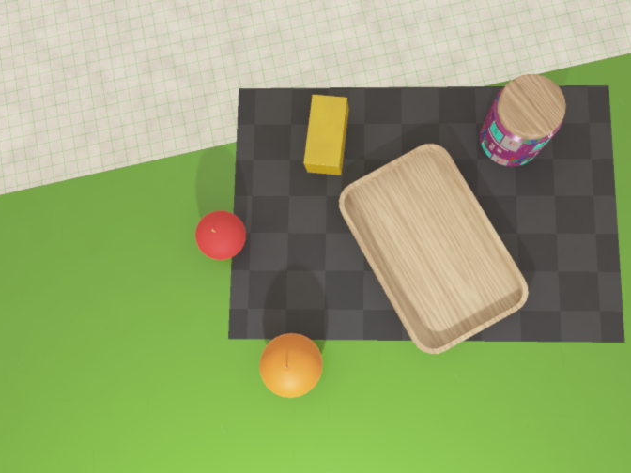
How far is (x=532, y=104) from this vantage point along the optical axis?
0.712 meters

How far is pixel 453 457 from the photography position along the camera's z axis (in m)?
0.778

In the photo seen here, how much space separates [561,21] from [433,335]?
1.296 metres

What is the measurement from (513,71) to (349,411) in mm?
1247

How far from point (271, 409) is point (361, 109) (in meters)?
0.443

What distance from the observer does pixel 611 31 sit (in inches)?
65.75

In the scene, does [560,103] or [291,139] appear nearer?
[560,103]

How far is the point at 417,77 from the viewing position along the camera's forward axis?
1.709m

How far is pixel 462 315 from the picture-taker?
0.803 m

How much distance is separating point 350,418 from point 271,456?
117 mm

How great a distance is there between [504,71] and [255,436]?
1.309 meters

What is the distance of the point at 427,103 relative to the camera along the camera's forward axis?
0.859 m

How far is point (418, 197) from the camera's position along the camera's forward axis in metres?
0.835

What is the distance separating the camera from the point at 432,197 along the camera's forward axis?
2.733 ft

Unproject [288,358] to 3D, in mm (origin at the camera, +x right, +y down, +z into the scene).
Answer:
(-33, 153, 747)

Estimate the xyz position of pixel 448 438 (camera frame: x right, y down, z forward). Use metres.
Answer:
(0.177, 0.270, 0.783)

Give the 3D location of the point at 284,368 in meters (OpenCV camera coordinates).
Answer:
(-0.038, 0.164, 0.745)

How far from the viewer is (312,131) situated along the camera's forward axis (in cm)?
82.2

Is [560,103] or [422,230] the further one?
[422,230]

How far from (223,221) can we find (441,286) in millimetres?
310
